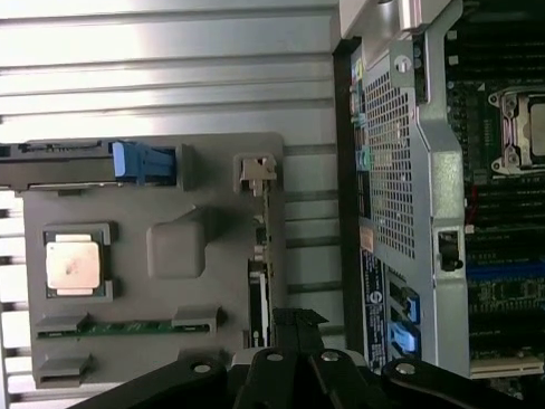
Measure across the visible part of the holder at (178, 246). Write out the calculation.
Actual span: about 21.8 cm
Edge pixels: (26, 265), (285, 251)
Apparent span = sqrt((285 - 26)^2 + (265 - 251)^2) = 259 px
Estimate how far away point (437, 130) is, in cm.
22.3
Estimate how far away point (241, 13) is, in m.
0.375
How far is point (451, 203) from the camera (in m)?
0.214
